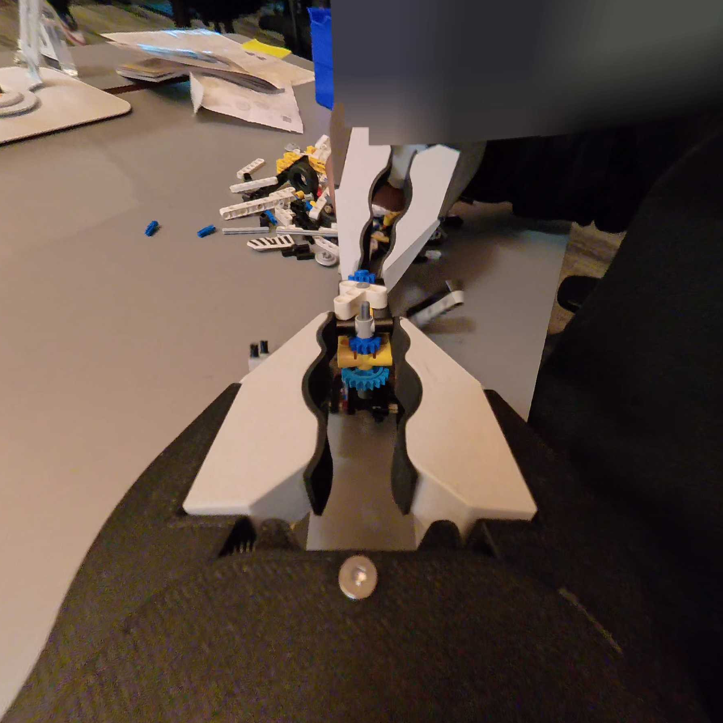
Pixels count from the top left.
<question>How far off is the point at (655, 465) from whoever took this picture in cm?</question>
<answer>18.5 centimetres</answer>
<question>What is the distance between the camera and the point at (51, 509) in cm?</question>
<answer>14.9 centimetres</answer>
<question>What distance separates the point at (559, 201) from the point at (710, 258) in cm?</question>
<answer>17.4 centimetres</answer>
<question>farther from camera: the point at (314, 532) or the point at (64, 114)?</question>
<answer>The point at (64, 114)</answer>
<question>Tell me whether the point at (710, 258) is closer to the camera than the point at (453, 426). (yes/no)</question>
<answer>No</answer>
